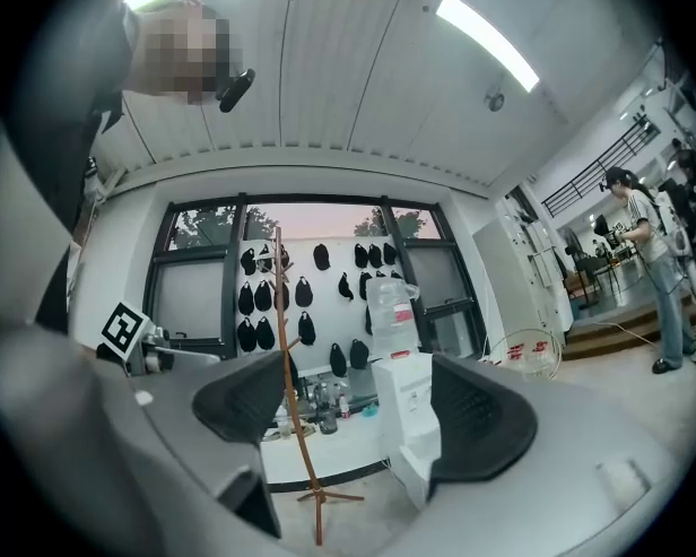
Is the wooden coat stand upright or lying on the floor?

The wooden coat stand is upright.

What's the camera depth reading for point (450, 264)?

1.97 m

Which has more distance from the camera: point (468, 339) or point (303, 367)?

Point (468, 339)

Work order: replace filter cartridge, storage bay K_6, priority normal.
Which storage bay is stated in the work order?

The work order states storage bay K_6.

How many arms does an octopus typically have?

An octopus typically has eight arms.

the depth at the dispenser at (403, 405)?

0.74 m

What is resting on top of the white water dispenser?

A large clear water bottle is resting on top of the white water dispenser.

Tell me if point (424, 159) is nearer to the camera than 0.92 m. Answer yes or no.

No

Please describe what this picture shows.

The picture is a wide-angle view past two dark gripper jaws into a white-walled room with a water dispenser, a wooden coat stand, rows of black items hanging before a window, and a person standing on the right.

